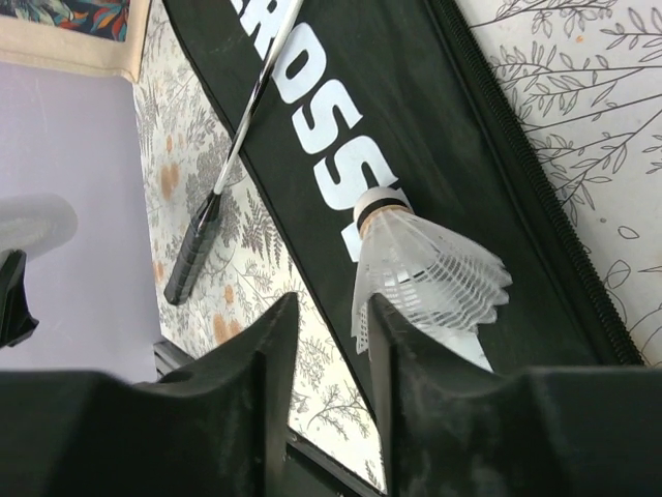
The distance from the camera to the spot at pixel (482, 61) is 6.2 inches.
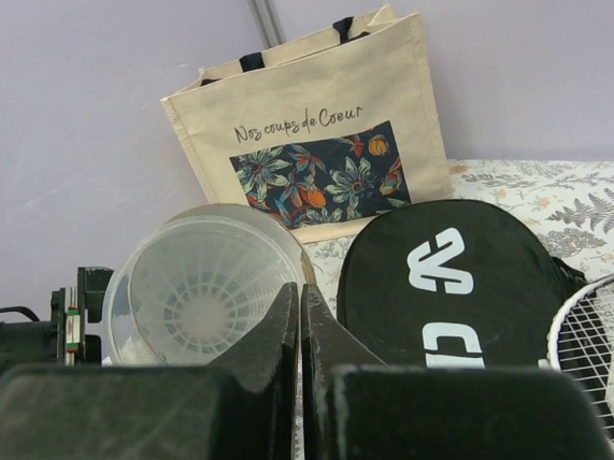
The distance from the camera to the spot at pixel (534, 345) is 14.2 inches.
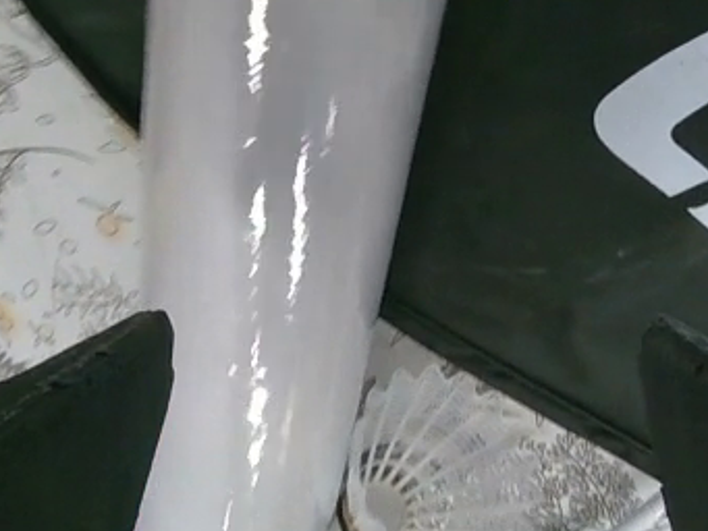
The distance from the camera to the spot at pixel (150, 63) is 7.1 inches.
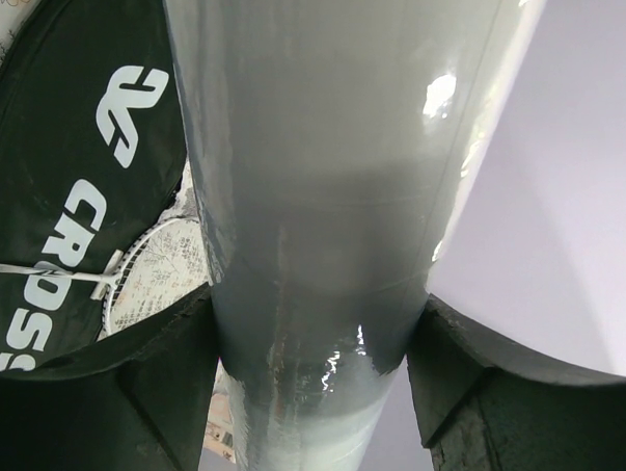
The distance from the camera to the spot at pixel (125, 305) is 20.4 inches.
